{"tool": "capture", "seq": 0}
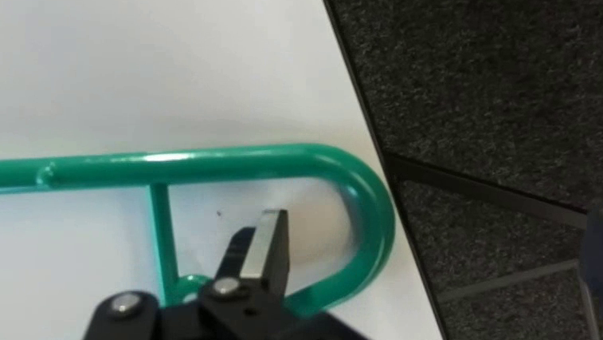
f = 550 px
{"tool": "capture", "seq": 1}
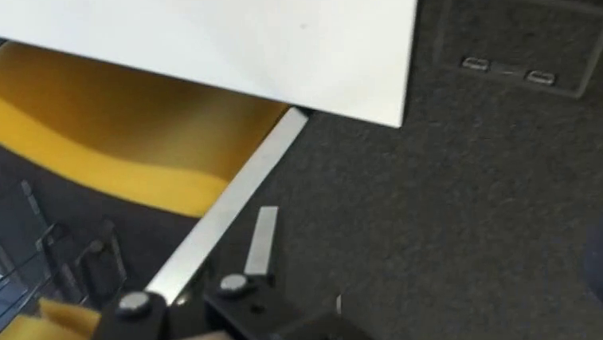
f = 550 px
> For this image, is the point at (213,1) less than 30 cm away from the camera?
nope
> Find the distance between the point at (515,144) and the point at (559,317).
around 65.0 cm
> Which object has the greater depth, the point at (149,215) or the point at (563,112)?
the point at (149,215)
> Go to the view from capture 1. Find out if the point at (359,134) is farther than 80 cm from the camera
yep
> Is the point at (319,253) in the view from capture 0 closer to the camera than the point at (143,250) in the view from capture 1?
yep
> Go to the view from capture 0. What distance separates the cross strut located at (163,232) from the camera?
around 15.4 cm
